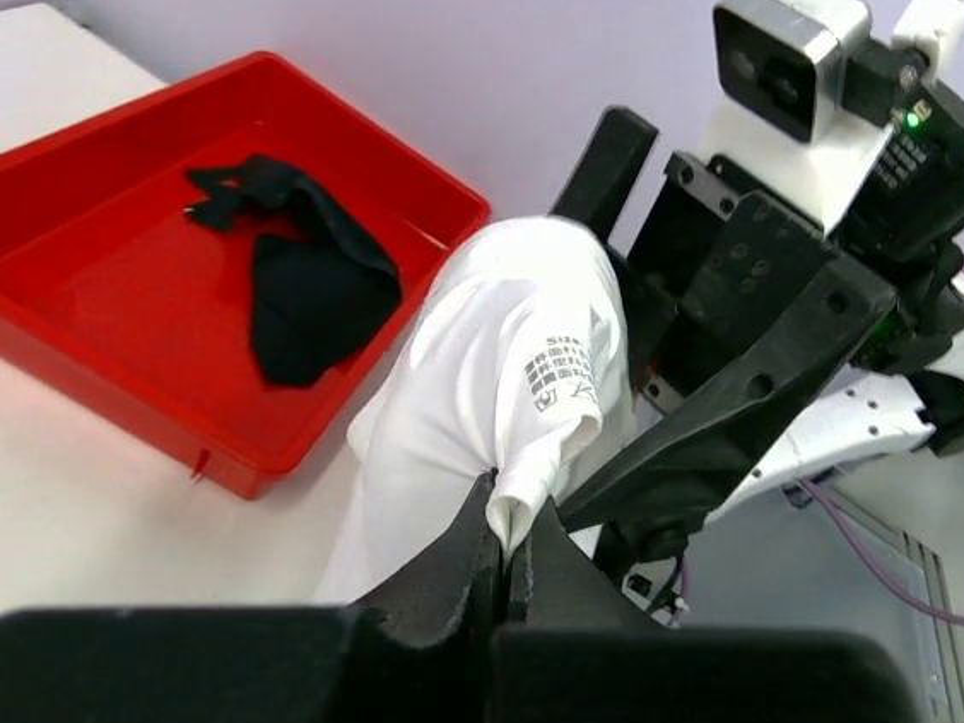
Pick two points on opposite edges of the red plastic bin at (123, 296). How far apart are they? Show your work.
True size ≈ 29.0 cm
Edge pixels: (44, 139), (371, 366)
Apparent size = sqrt((371 - 44)^2 + (366 - 139)^2) = 398 px
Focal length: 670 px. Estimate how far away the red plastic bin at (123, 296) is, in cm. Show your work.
Depth = focal length * true size / apparent size = 670 * 29.0 / 398 = 48.8 cm
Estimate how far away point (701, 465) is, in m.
0.22
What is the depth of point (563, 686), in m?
0.03
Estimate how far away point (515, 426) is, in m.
0.15
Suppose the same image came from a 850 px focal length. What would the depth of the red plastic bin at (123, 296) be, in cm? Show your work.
Depth = focal length * true size / apparent size = 850 * 29.0 / 398 = 61.9 cm
